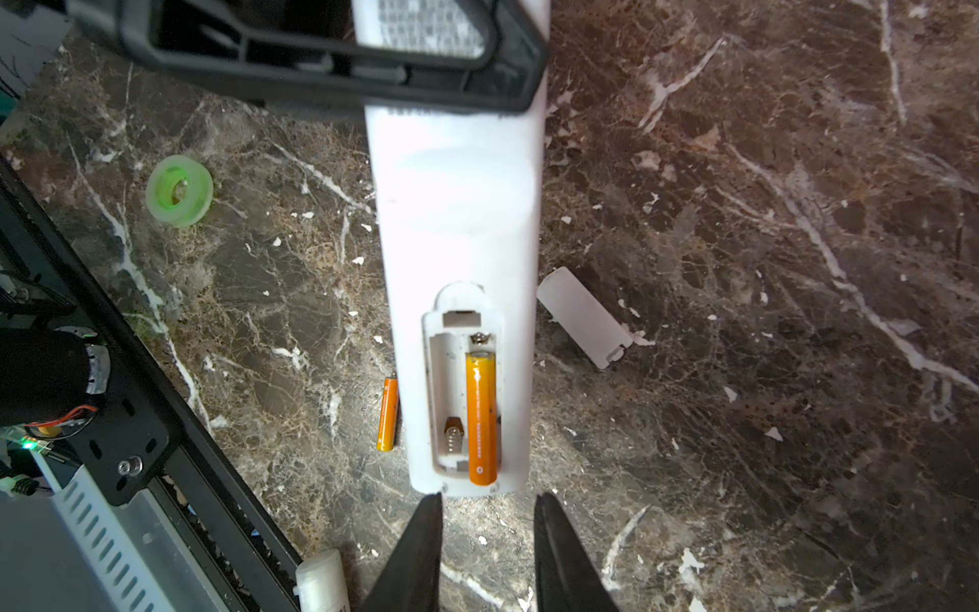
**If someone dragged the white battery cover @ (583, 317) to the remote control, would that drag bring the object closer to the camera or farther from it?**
Closer

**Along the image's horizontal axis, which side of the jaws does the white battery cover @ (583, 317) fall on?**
Right

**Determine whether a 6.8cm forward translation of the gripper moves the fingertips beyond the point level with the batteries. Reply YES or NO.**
YES

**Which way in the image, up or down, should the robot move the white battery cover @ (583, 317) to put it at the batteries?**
Down

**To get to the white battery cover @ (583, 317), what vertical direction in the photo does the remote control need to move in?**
Down

